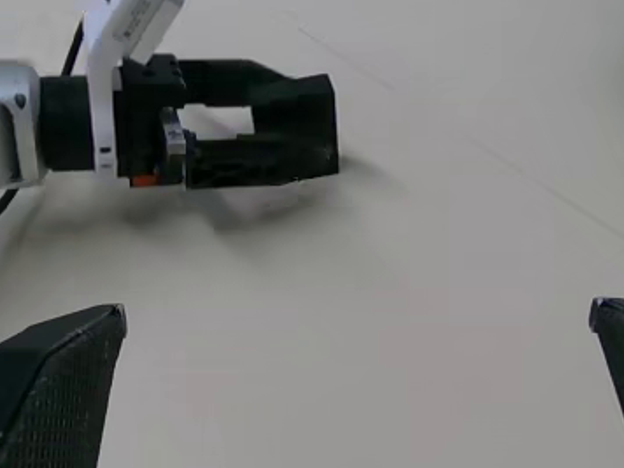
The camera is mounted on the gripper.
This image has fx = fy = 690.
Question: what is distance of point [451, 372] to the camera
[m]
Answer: 0.281m.

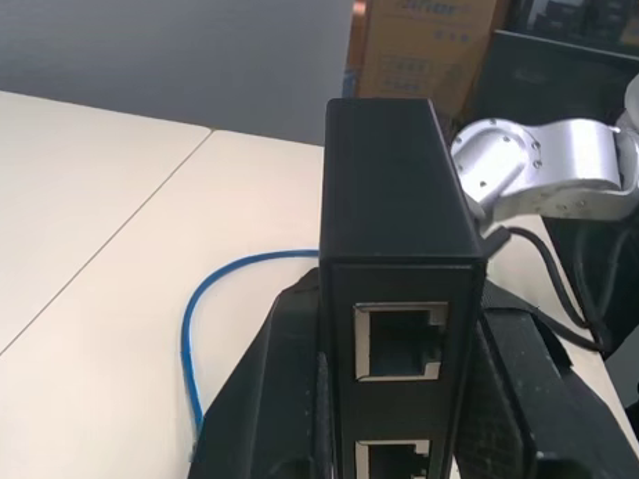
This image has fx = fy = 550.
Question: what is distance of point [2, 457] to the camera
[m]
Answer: 0.294m.

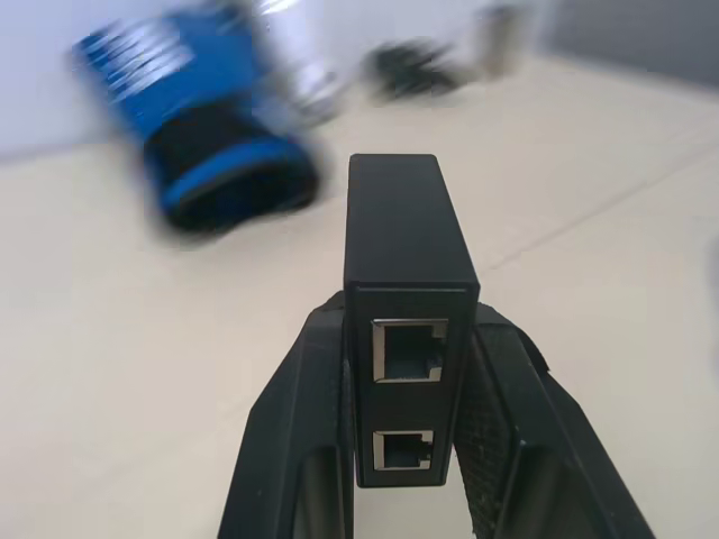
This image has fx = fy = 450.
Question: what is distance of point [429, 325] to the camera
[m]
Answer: 0.069m.

